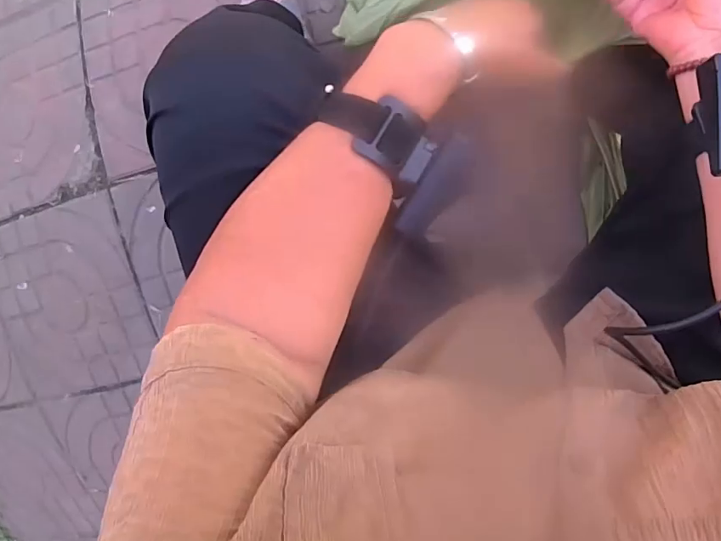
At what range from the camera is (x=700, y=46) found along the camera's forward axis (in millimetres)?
263

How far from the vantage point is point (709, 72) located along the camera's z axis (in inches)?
9.15

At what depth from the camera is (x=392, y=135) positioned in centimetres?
27.2

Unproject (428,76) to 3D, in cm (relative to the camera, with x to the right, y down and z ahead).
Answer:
(3.5, -10.4, 26.8)

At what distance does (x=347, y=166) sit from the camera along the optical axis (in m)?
0.273

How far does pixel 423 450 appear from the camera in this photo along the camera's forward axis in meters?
0.229

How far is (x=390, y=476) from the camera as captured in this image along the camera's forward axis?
213 mm

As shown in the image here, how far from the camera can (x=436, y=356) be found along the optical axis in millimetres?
345

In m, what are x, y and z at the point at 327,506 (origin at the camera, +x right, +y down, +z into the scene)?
(-0.017, 0.093, 0.192)

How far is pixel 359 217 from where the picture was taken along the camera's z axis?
290 millimetres

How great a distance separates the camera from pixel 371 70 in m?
0.278

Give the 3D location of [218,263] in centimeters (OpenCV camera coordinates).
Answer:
(-7.7, -0.2, 27.5)
